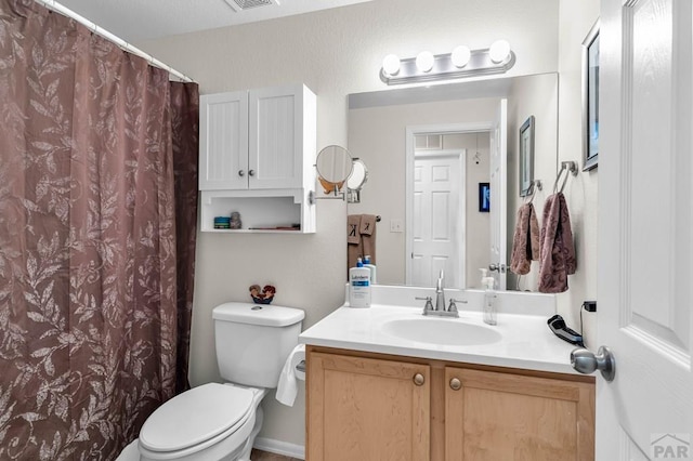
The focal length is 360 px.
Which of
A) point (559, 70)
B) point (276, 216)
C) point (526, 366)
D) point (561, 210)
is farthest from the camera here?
point (276, 216)

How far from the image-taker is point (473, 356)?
1.10 m

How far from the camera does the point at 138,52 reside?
162cm

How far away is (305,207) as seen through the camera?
5.69 ft

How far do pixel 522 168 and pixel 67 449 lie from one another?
85.2 inches

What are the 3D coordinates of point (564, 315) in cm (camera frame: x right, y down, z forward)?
(87, 34, 142)

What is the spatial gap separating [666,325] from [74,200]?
1765 mm

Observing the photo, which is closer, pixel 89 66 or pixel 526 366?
pixel 526 366

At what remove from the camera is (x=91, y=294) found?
145 centimetres

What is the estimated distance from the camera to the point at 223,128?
185 centimetres

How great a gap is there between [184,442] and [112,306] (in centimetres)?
64

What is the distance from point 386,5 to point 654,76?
146 centimetres

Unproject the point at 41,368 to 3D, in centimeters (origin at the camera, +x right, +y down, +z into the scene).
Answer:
(-111, 50, 130)

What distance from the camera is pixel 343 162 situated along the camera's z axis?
1.66 m

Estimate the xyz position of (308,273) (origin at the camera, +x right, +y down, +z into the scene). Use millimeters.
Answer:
(-200, 223, 1862)

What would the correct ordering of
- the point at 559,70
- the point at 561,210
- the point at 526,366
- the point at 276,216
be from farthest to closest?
the point at 276,216 > the point at 559,70 > the point at 561,210 > the point at 526,366

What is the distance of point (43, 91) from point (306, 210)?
3.58 feet

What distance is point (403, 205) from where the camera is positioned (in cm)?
174

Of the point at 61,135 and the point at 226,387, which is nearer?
the point at 61,135

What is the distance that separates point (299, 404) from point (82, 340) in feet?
3.39

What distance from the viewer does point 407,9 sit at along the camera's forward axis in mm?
1691

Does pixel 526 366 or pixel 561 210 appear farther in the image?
pixel 561 210

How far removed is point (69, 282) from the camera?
1.37m
